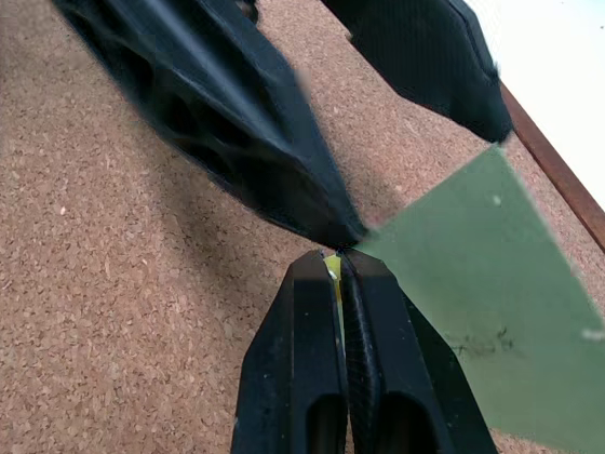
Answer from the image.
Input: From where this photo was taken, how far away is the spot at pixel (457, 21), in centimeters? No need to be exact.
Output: 11cm
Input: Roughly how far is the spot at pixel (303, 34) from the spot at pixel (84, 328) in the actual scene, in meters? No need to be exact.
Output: 0.20m
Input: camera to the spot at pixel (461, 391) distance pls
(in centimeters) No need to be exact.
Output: 6cm
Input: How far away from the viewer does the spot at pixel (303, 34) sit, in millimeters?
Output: 249mm
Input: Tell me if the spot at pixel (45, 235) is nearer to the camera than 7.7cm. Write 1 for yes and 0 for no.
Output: 0
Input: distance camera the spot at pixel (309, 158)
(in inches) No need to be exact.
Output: 3in
